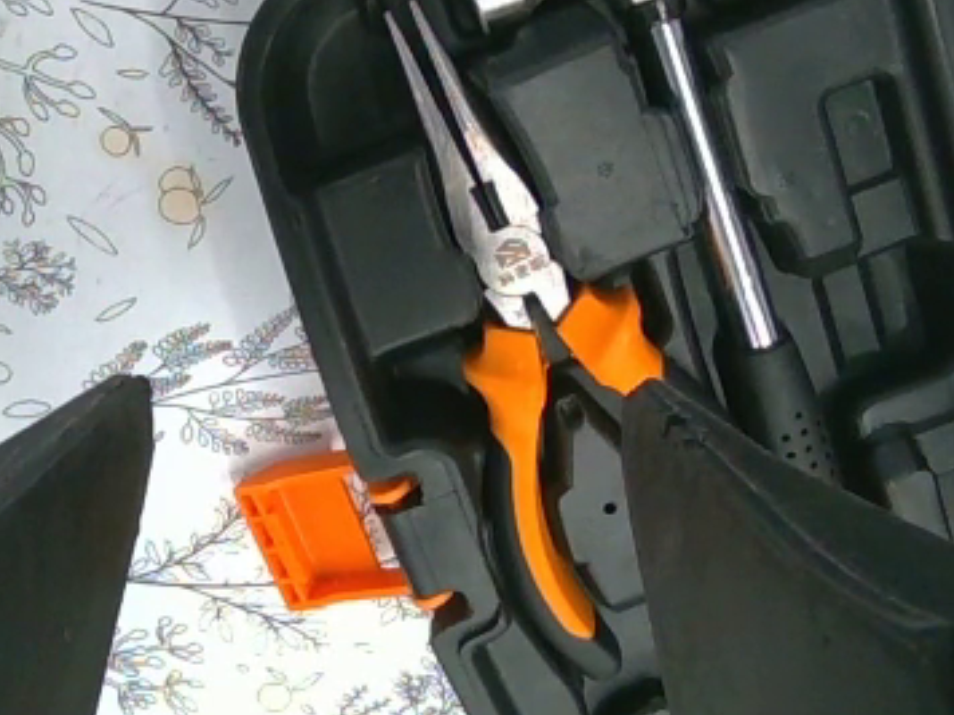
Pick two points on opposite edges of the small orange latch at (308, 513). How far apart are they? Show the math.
Real span ~ 3.9 cm
Edges: (284, 461), (349, 599)
Span in pixels = sqrt((349 - 284)**2 + (599 - 461)**2) = 153 px
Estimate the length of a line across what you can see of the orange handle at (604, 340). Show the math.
Real span ~ 1.5 cm
Edges: (576, 355), (641, 322)
Span in pixels = sqrt((641 - 576)**2 + (355 - 322)**2) = 73 px
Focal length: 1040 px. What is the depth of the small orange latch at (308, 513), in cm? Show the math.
Distance = focal length * real span / span in pixels = 1040 * 3.9 / 153 = 26.5 cm
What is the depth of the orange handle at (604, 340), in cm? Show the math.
Distance = focal length * real span / span in pixels = 1040 * 1.5 / 73 = 21.4 cm
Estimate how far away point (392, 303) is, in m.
0.220
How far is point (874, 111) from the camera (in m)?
0.220
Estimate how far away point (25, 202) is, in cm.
23.8
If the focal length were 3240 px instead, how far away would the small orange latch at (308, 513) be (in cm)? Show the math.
Distance = focal length * real span / span in pixels = 3240 * 3.9 / 153 = 82.6 cm
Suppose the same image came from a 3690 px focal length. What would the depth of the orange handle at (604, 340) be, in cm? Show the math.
Distance = focal length * real span / span in pixels = 3690 * 1.5 / 73 = 75.8 cm
